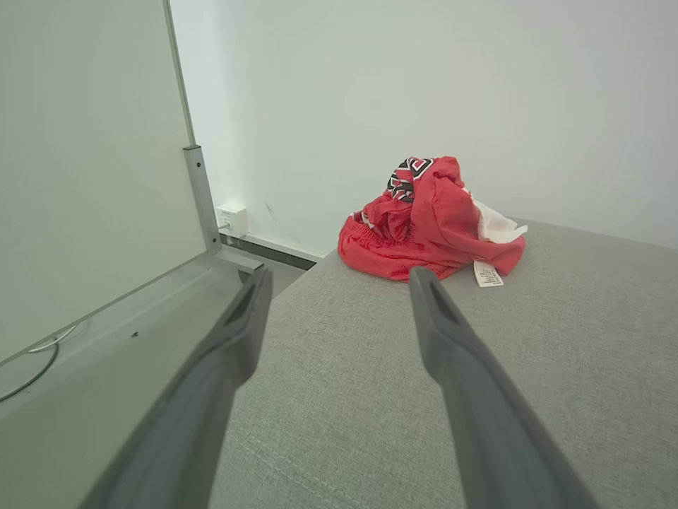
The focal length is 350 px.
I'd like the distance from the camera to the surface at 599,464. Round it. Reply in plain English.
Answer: The z-distance from the camera to the surface at 599,464 is 0.21 m.
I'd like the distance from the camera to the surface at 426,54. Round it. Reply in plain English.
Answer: The surface at 426,54 sits 0.67 m from the camera.
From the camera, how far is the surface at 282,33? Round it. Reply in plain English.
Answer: Measured from the camera, the surface at 282,33 is 0.80 m away.
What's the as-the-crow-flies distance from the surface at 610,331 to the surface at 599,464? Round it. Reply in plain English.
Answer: Measured point to point, the surface at 610,331 and the surface at 599,464 are 0.13 m apart.
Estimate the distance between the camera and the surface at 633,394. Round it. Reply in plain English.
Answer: The picture puts the surface at 633,394 at a depth of 0.24 m.
